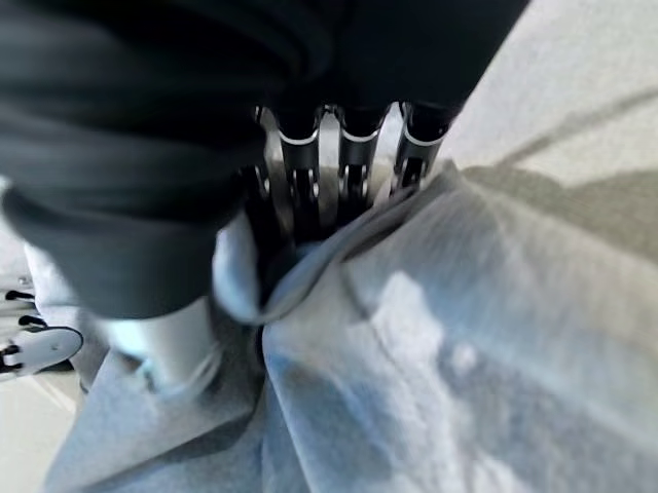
Who's farther from the camera here, the surface at (231, 236) or the surface at (21, 126)?
Answer:
the surface at (231, 236)
Who's farther from the camera here, the surface at (400, 90) or the surface at (646, 234)?
Answer:
the surface at (646, 234)
Who's farther from the camera here, the surface at (367, 60) or the surface at (428, 177)?
Answer:
the surface at (428, 177)
how far away is the surface at (655, 156) from the camera in this shot
Answer:
4.3 inches
Distance of the surface at (367, 60) relative to the surface at (21, 126)?
Answer:
2.3 inches
